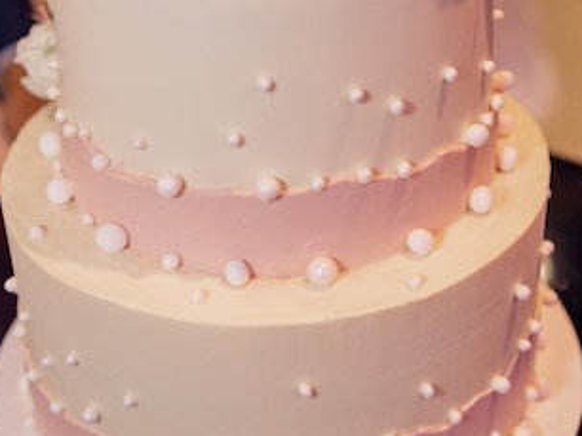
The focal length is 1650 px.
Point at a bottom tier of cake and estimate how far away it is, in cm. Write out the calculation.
Pixel: (280, 374)
Endpoints: (29, 377), (531, 366)
Span in pixels = √((531 − 29)² + (377 − 366)²) = 502 px
Real span ≈ 26.3 cm
Distance = focal length × real span ÷ span in pixels = 1650 × 26.3 ÷ 502 = 86.4 cm
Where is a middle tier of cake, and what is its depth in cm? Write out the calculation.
Pixel: (274, 98)
Endpoints: (61, 82), (495, 113)
Span in pixels = √((495 − 61)² + (113 − 82)²) = 435 px
Real span ≈ 22.0 cm
Distance = focal length × real span ÷ span in pixels = 1650 × 22.0 ÷ 435 = 83.4 cm
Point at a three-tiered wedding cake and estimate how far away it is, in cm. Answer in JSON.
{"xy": [284, 84], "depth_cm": 81.3}
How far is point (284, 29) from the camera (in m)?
0.802
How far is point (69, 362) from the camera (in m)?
0.876
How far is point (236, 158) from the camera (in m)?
0.827
